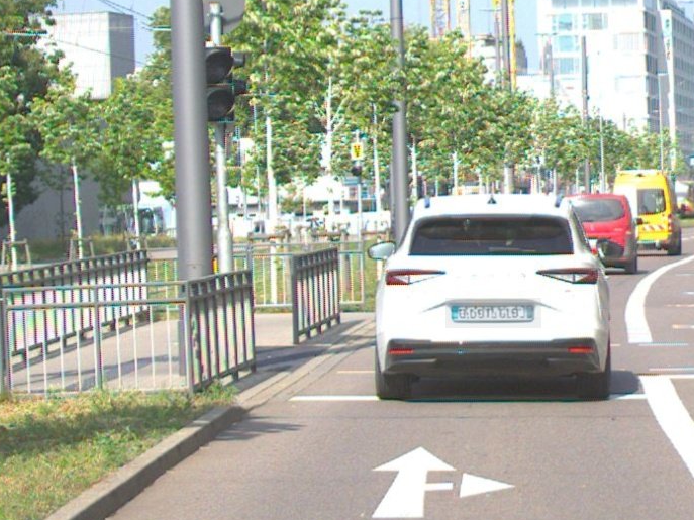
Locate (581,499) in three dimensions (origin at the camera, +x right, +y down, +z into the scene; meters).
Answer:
(1.22, 1.24, 17.95)

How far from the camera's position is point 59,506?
16477mm

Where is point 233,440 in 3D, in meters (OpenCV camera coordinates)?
(-0.73, 1.15, 22.23)

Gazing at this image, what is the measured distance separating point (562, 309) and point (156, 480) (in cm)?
793

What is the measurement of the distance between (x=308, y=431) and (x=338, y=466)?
3502 millimetres

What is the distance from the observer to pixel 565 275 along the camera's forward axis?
25.6m

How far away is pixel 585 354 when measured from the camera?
25.7m

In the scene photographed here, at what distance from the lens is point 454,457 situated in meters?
20.6

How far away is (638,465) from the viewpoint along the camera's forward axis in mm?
20096

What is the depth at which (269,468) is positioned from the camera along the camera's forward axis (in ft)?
64.6

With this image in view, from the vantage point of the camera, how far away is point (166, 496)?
723 inches

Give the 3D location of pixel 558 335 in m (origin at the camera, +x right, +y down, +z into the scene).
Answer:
(1.56, 0.55, 25.57)

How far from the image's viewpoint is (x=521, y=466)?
19724mm

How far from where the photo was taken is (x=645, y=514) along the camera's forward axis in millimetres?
16985
